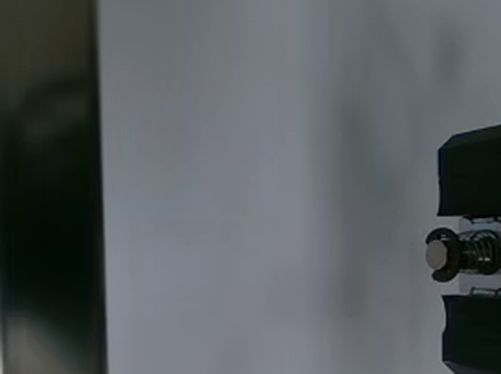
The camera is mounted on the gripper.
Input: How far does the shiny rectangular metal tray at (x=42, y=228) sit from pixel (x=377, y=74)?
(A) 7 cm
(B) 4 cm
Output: A
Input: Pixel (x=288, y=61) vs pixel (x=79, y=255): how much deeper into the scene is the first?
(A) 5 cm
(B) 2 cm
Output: A
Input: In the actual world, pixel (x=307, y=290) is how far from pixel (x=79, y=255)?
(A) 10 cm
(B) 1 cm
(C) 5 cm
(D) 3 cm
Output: C
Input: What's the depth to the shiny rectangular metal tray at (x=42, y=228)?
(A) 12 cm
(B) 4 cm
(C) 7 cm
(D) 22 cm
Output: C
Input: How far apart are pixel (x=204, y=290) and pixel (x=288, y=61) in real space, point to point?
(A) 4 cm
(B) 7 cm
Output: A
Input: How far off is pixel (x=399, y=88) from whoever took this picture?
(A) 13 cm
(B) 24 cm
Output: A
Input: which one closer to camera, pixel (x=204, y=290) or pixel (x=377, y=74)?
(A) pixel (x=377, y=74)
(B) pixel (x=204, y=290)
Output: B
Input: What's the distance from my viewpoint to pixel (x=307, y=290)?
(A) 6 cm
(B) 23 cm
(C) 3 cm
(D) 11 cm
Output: D
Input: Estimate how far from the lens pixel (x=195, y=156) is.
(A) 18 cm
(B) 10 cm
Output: B
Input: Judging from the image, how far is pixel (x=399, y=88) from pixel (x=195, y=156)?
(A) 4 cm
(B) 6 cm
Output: A
